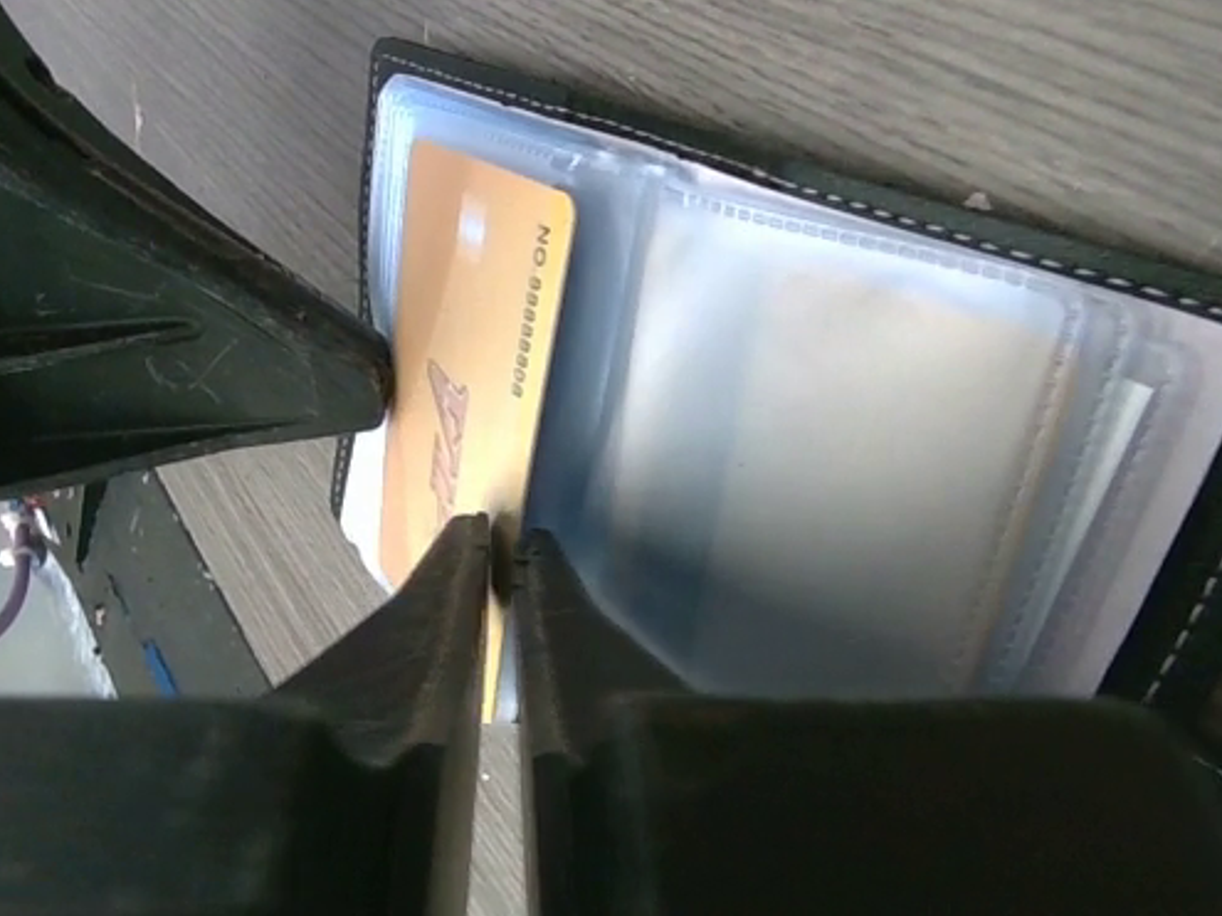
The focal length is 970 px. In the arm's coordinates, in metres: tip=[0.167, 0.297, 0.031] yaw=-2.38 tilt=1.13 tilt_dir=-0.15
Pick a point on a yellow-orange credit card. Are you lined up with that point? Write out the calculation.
Yellow-orange credit card: at (487, 230)
Where the gripper would land if it went straight down: (496, 543)
Offset right in the image ≈ -0.003 m
Offset up in the image ≈ 0.048 m
Image right, in the arm's axes = (cos(yaw), sin(yaw)) = (cos(-2.38), sin(-2.38)) = (-0.724, -0.690)
Image up, in the arm's axes = (-sin(yaw), cos(yaw)) = (0.690, -0.724)
Move = offset right × image right + offset up × image up = -0.003 × (-0.724, -0.690) + 0.048 × (0.690, -0.724) = (0.035, -0.033) m
Goal = tip + move = (0.167, 0.297) + (0.035, -0.033) = (0.202, 0.264) m
Distance to move = √(0.035² + (-0.033)²) = 0.048 m
Lined up (within 0.02 m)? 0.048 ≥ 0.02, so no
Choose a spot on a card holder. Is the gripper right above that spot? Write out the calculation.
Card holder: at (964, 450)
Where the gripper would land if it went straight down: (496, 543)
Offset right in the image ≈ 0.067 m
Offset up in the image ≈ 0.020 m
Image right, in the arm's axes = (cos(yaw), sin(yaw)) = (cos(-2.38), sin(-2.38)) = (-0.724, -0.690)
Image up, in the arm's axes = (-sin(yaw), cos(yaw)) = (0.690, -0.724)
Move = offset right × image right + offset up × image up = 0.067 × (-0.724, -0.690) + 0.020 × (0.690, -0.724) = (-0.035, -0.061) m
Goal = tip + move = (0.167, 0.297) + (-0.035, -0.061) = (0.132, 0.236) m
Distance to move = √((-0.035)² + (-0.061)²) = 0.070 m
Lined up (within 0.02 m)? 0.070 ≥ 0.02, so no
